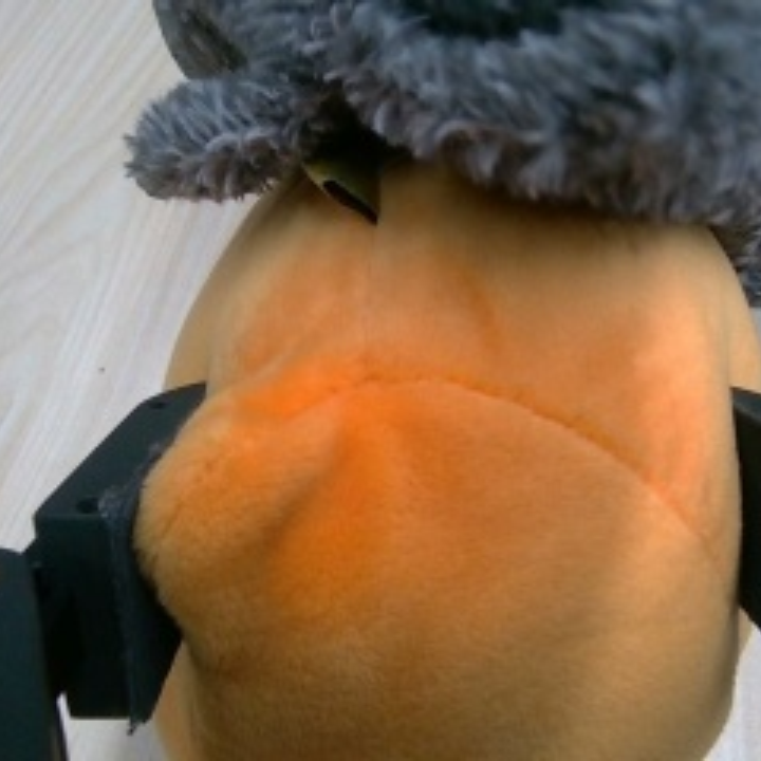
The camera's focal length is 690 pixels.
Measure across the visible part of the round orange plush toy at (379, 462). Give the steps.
Actual span ~ 6.3 cm
Edges: (160, 462), (734, 462)
Span in pixels = 734 - 160 = 574 px
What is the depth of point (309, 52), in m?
0.075
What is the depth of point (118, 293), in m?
0.232
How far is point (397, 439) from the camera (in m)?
0.069
